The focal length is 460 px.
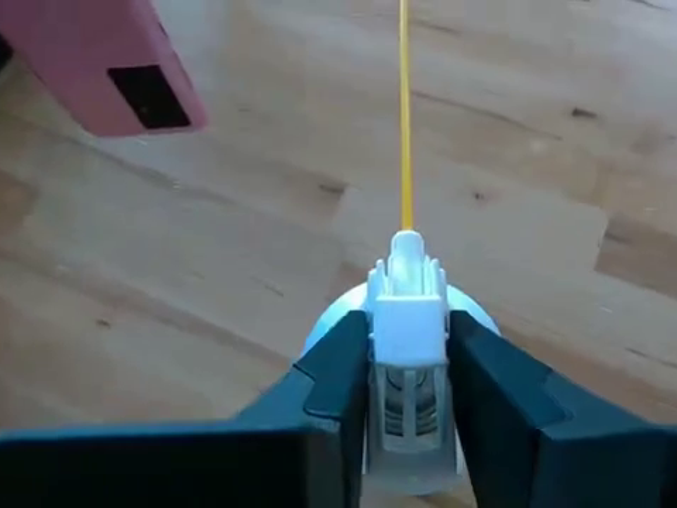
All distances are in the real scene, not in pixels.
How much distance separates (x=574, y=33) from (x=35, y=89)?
0.451 m

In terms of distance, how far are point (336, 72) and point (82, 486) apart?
14.48 inches

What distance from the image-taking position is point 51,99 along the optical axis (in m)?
0.408

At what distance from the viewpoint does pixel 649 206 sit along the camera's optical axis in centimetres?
28.9

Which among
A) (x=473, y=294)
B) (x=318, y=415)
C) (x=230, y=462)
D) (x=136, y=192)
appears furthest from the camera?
(x=136, y=192)

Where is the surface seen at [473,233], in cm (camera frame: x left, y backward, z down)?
(-9.3, -30.8, -1.4)

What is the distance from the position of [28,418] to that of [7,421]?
1.6 centimetres

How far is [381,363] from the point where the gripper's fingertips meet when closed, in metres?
0.024

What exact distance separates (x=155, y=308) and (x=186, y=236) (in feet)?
0.186

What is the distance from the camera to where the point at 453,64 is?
34.9 cm

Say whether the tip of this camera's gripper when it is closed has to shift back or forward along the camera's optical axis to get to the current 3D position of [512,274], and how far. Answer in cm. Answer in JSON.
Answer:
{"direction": "forward", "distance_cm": 18.7}

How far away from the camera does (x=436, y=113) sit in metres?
0.339

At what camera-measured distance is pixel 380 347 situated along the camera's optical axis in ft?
0.288

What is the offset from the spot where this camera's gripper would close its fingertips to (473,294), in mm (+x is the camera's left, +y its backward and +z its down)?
(-70, -188, 8)

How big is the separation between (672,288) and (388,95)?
23.9 centimetres

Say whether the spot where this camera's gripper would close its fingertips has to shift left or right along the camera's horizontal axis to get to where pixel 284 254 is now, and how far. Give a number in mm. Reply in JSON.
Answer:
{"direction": "left", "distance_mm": 57}

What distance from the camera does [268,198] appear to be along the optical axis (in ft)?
1.137

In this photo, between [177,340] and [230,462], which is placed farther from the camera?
[177,340]

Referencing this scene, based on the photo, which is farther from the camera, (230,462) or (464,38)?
(464,38)

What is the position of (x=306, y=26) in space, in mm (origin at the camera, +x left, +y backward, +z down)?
(26, -383, -191)

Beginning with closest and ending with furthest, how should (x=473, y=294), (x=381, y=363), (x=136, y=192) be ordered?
(x=381, y=363)
(x=473, y=294)
(x=136, y=192)

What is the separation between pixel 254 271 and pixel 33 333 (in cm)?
17.2

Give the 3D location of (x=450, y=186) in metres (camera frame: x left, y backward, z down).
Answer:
(-0.081, -0.321, -0.048)

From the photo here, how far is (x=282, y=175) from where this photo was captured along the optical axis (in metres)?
0.350

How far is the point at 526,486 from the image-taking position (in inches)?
2.41

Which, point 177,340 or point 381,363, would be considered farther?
point 177,340

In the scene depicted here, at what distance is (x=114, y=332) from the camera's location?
0.340m
